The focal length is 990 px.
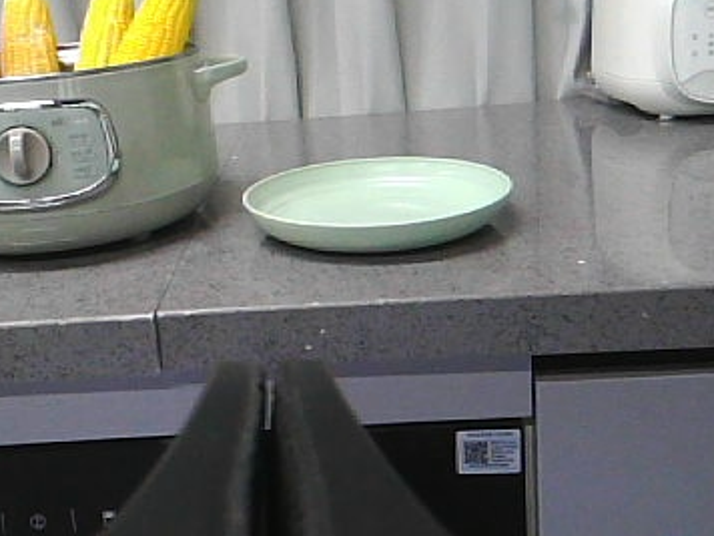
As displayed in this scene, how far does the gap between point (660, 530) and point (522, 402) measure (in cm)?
12.3

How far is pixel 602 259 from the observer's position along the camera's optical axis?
2.165 feet

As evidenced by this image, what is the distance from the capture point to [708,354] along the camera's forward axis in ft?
2.086

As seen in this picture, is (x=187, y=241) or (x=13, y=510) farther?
(x=187, y=241)

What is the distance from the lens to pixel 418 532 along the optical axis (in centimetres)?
8.4

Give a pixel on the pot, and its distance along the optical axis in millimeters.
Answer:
(41, 155), 659 millimeters

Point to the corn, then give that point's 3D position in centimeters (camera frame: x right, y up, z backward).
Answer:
[23, 31], at (-28.5, 20.2, -82.0)

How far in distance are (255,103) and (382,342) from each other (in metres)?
0.668

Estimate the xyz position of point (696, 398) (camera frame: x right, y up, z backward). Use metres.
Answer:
(0.206, -0.078, -0.641)

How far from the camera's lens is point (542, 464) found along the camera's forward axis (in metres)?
0.658

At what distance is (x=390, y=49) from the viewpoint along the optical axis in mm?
1199

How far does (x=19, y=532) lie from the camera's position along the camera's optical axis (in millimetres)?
668

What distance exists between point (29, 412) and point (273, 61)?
0.667 m

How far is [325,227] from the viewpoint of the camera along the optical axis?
668 mm

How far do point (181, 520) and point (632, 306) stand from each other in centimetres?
55.8

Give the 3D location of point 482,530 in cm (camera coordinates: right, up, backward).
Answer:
(8.0, -17.0, -67.8)

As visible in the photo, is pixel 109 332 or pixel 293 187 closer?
pixel 109 332

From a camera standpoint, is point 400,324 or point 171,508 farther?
point 400,324

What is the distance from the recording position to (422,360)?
623mm
